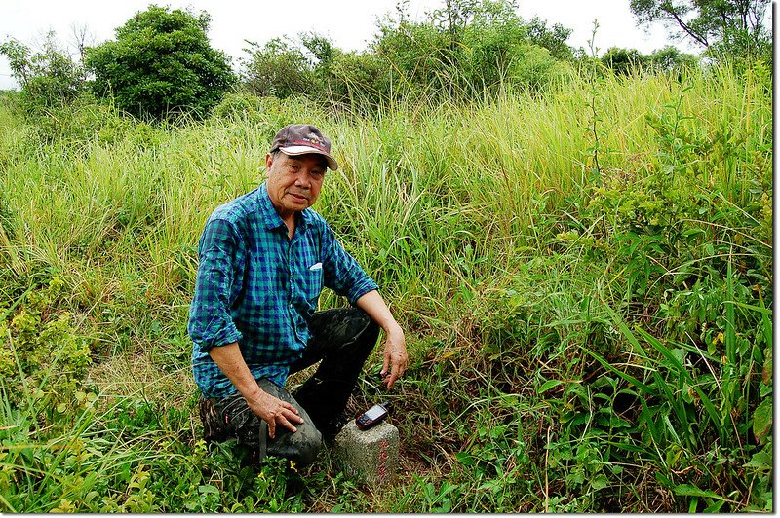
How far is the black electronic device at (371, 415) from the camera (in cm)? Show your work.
Edge pixels: (357, 427), (386, 407)
Real span across the line of sight ~ 15.9 cm
Span in pixels = sqrt((386 - 357)**2 + (427 - 407)**2) = 35 px
Focal length ~ 600 px
Distance = focal length * real span / span in pixels = 600 * 15.9 / 35 = 272.6 cm
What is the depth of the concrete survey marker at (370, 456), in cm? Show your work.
Edge pixels: (333, 450), (399, 450)
Real span across the line of sight ~ 28.5 cm
Span in pixels = 399 - 333 = 66 px
Distance = focal length * real span / span in pixels = 600 * 28.5 / 66 = 259.1 cm
